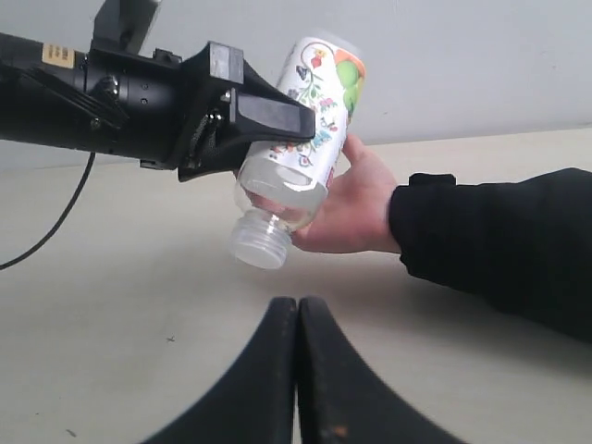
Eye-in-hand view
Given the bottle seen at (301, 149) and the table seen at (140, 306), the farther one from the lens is the table.
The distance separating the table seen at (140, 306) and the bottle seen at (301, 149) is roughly 30 cm.
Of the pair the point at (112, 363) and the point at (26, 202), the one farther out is the point at (26, 202).
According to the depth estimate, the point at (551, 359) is 34 cm from the camera.
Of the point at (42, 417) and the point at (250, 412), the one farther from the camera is the point at (42, 417).
